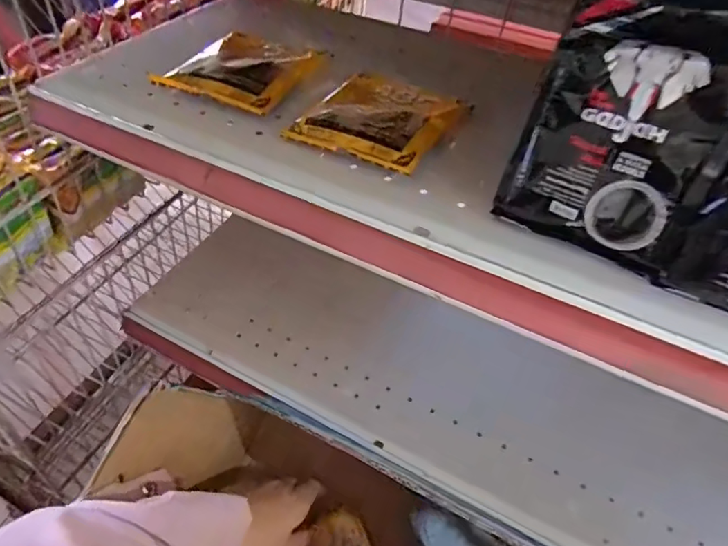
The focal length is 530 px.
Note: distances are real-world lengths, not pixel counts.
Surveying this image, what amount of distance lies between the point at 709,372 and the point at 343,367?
345 millimetres

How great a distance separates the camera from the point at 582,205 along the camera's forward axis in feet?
0.947

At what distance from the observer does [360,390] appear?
55.5 cm

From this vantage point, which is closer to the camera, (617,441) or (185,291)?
(617,441)

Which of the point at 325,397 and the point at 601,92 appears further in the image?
the point at 325,397

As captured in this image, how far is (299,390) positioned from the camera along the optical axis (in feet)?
1.808

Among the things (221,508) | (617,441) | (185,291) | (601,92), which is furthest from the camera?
(185,291)

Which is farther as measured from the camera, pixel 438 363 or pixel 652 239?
pixel 438 363

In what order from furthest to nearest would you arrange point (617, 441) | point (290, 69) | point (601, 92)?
point (617, 441) → point (290, 69) → point (601, 92)

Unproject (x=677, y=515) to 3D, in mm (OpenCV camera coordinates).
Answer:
(277, 216, 492)

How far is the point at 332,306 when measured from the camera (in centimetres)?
61.2

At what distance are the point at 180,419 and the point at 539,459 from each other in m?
0.339

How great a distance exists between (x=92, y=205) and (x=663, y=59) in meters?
0.499

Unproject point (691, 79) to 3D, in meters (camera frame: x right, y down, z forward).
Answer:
(0.152, -0.090, 0.259)

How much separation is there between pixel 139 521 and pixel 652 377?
1.531ft

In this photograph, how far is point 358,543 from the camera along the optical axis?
1.582 ft

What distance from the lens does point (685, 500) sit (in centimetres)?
49.5

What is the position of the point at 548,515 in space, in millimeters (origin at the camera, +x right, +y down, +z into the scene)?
(167, 223, 498)

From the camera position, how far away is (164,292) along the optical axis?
60.3 centimetres

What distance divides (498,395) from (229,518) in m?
0.304

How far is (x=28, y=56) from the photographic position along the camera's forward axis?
0.621 meters

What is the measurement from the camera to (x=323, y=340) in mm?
591
